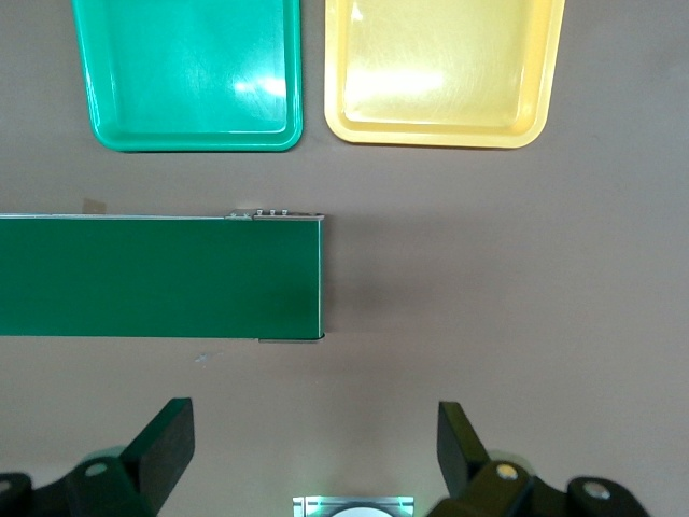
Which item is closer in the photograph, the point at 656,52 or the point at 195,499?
the point at 656,52

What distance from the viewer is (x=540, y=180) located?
1.769 feet

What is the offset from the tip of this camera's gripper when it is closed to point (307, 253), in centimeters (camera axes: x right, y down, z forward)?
(-3.6, -6.8, 33.0)

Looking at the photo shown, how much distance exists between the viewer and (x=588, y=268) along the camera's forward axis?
1.877 ft

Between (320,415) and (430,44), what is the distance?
1.741 feet

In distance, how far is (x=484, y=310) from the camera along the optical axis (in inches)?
23.15

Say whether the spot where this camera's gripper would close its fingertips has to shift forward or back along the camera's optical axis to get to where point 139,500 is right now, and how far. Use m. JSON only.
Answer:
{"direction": "back", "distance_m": 0.075}

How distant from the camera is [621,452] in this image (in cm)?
65.5

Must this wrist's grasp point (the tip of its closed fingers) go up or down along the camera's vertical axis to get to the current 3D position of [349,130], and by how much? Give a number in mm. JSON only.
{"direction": "up", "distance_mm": 214}

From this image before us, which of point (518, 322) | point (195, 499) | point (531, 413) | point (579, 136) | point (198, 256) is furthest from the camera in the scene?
point (195, 499)

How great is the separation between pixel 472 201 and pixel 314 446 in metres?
0.437

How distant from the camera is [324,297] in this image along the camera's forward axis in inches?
22.88

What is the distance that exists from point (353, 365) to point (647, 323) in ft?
1.407

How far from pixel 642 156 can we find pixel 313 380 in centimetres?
53.8

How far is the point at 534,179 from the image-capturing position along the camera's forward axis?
539 mm

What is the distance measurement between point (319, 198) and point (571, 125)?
0.332 metres

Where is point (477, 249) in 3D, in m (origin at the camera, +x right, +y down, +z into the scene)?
(0.176, -0.015, 0.564)

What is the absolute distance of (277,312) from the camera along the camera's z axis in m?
0.512

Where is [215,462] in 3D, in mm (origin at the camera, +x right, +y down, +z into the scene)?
(-208, 320, 655)

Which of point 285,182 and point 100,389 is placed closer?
point 285,182

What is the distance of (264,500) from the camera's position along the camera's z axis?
67.6 centimetres

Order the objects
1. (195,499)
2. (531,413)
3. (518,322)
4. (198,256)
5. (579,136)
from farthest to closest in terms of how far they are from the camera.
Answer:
(195,499), (531,413), (518,322), (579,136), (198,256)

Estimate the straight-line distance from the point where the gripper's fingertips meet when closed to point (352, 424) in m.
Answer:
0.511

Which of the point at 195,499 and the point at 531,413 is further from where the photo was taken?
the point at 195,499

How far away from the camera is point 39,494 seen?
0.104m

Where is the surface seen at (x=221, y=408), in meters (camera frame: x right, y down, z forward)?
(-0.191, 0.225, 0.629)

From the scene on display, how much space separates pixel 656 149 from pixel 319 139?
0.432m
